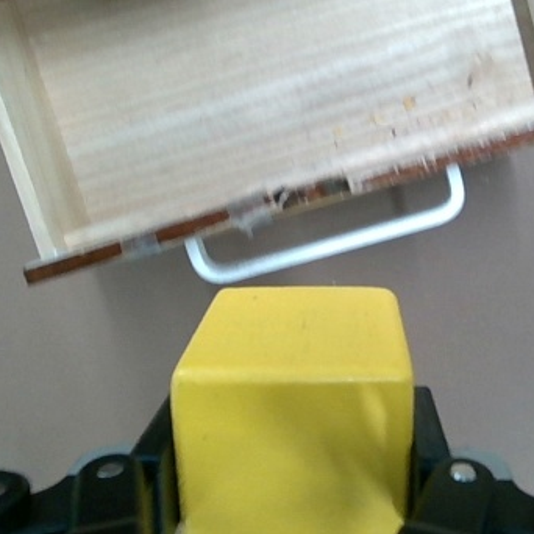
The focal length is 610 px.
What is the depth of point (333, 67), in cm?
37.1
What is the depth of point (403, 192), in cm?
49.7
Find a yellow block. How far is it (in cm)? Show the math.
Location: (291, 380)
Edges: (174, 429), (411, 429)
Size in the image = 411 - 174 = 237 px
Actual size ≈ 4.8 cm
Distance from the camera = focal length · actual size / size in the image = 610 · 4.8 / 237 = 12.4 cm
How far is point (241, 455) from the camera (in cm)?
12.2
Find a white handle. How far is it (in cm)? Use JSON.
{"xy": [219, 274], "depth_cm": 35.8}
